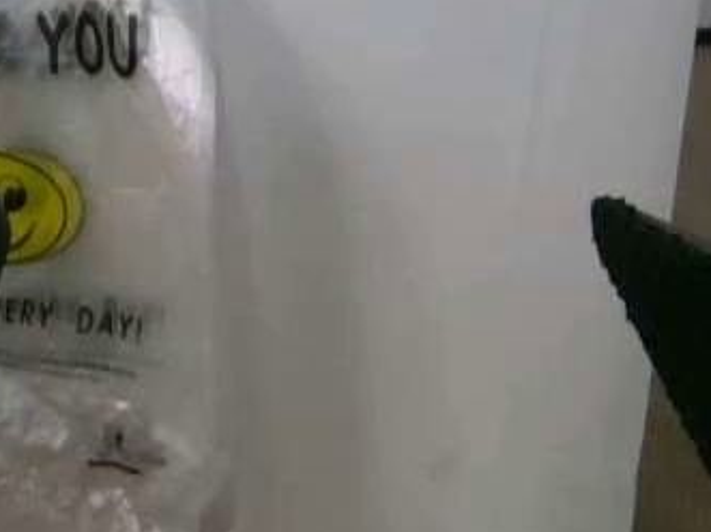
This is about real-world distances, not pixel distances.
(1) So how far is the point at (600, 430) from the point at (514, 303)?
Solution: 4.9 inches
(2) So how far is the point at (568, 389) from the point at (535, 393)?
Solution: 1.1 inches
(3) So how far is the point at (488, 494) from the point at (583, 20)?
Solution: 12.1 inches
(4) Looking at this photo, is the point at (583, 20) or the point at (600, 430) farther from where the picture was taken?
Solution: The point at (600, 430)
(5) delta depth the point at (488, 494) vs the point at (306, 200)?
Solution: 4.4 inches
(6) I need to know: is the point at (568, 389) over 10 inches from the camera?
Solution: Yes
